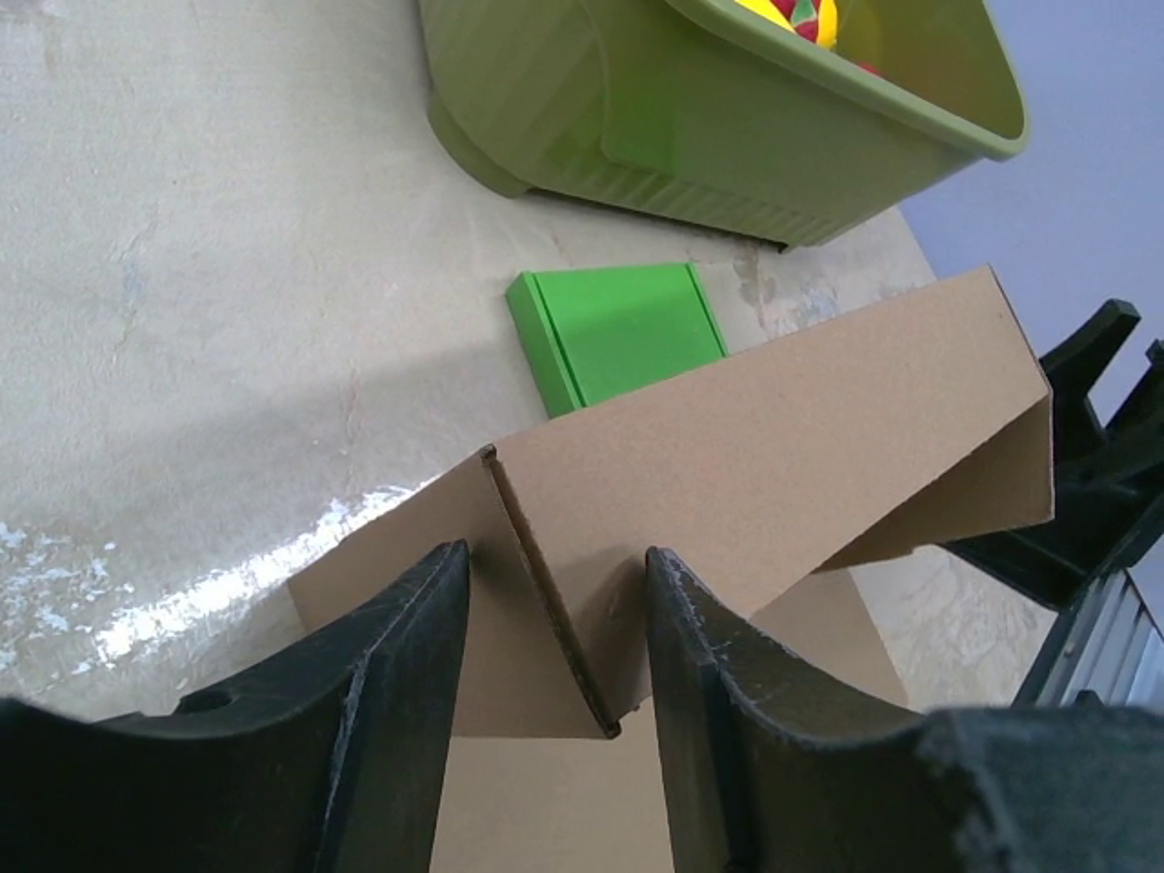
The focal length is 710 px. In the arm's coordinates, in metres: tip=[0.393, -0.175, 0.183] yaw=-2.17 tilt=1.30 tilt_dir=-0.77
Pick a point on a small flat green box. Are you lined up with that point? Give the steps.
Small flat green box: at (619, 337)
Going straight down, the gripper lands at: (554, 559)
Offset right in the picture ≈ 0.120 m
Offset up in the picture ≈ 0.170 m
Picture right, in the arm's axes = (cos(yaw), sin(yaw)) = (cos(-2.17), sin(-2.17)) = (-0.564, -0.826)
Picture up, in the arm's axes = (-sin(yaw), cos(yaw)) = (0.826, -0.564)
Move = offset right * picture right + offset up * picture up = 0.120 * (-0.564, -0.826) + 0.170 * (0.826, -0.564) = (0.073, -0.195) m
Target = tip + move = (0.393, -0.175) + (0.073, -0.195) = (0.466, -0.370) m
Length of the move = sqrt(0.073^2 + (-0.195)^2) = 0.208 m
Lined up (within 0.02 m)? 0.208 >= 0.02, so no
